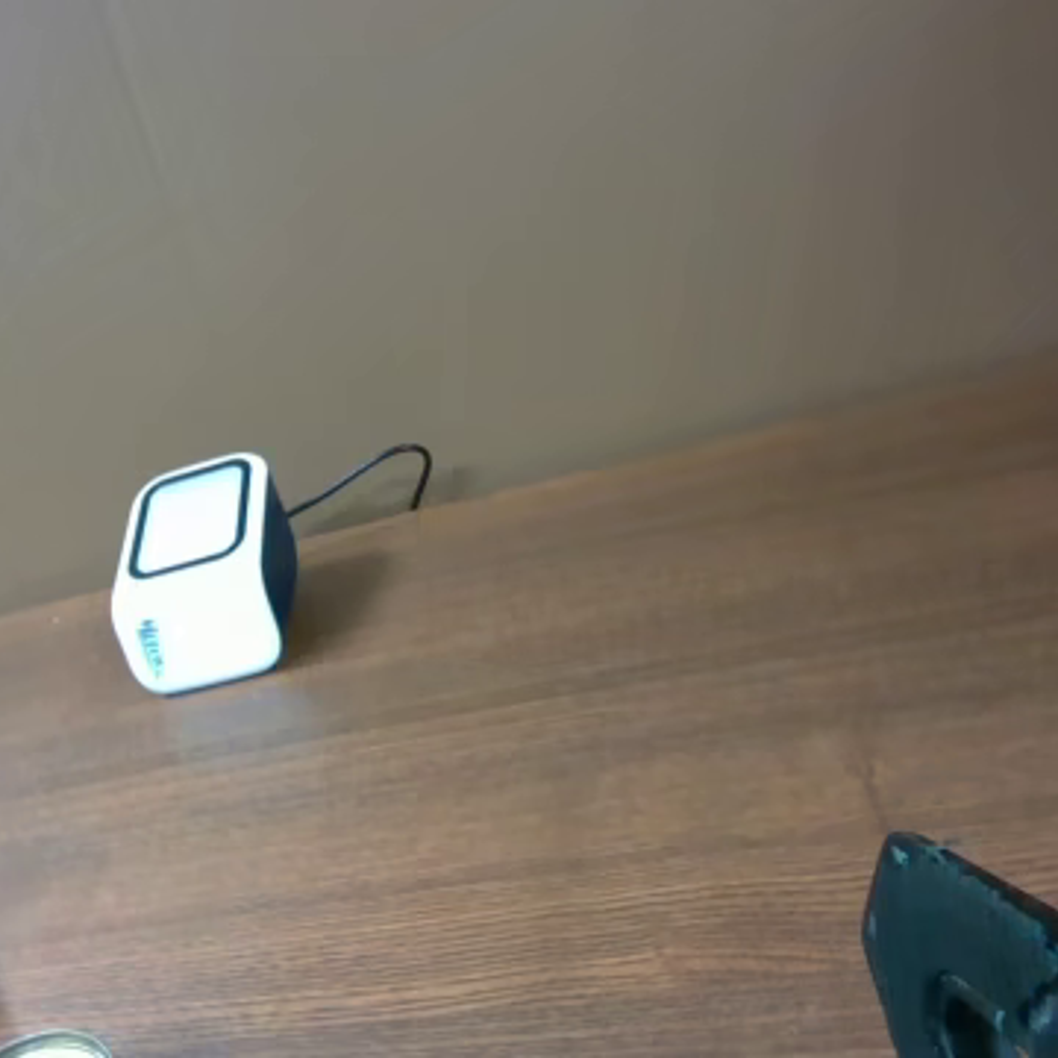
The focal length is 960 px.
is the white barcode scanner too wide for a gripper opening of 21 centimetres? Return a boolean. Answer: false
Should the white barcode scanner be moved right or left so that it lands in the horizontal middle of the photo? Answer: right
